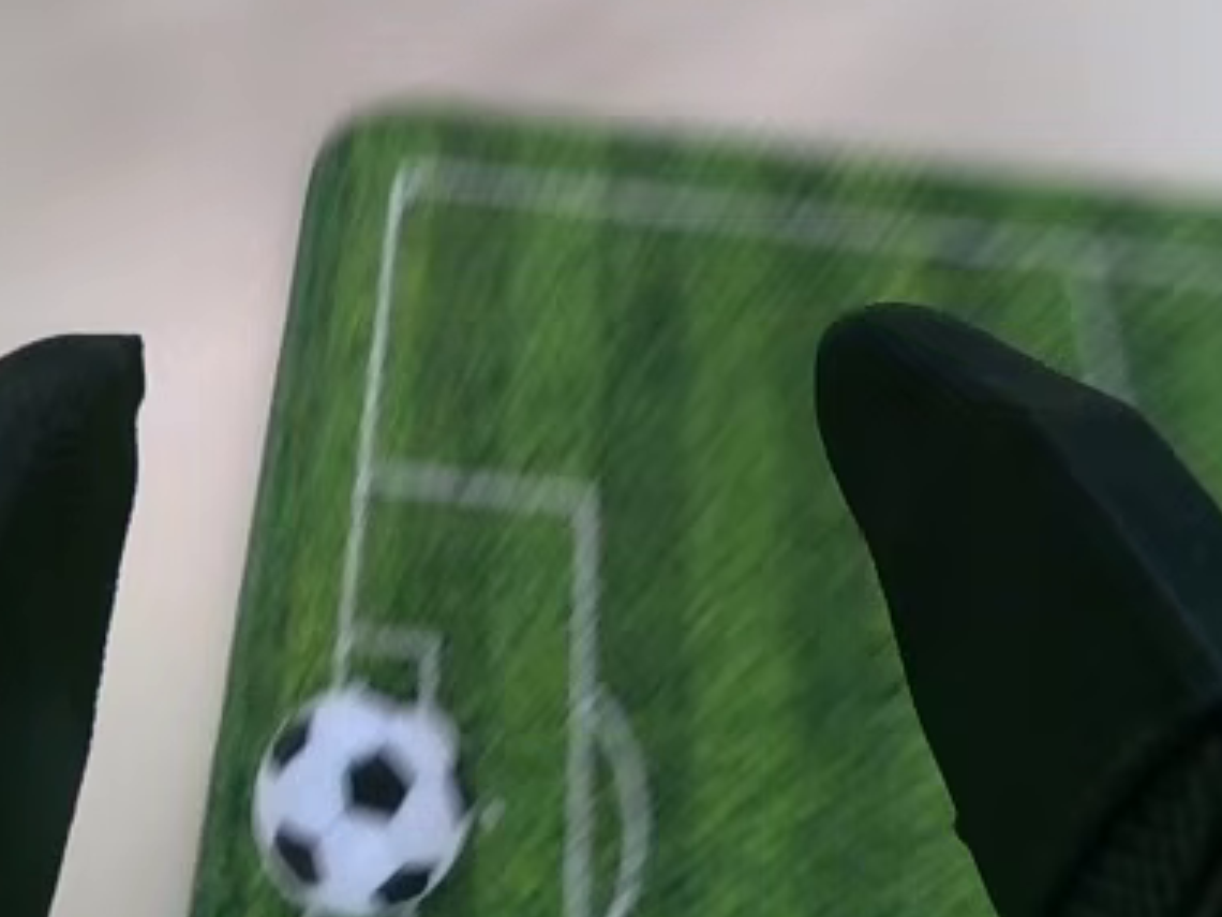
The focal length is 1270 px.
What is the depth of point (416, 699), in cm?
16.0
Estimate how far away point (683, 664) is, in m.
0.166
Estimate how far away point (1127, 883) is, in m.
0.064
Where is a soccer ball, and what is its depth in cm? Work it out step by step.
Location: (364, 809)
Endpoints: (255, 804), (471, 804)
Apparent size = 471 - 255 = 216 px
True size: about 2.6 cm
Depth = focal length * true size / apparent size = 1270 * 2.6 / 216 = 15.3 cm
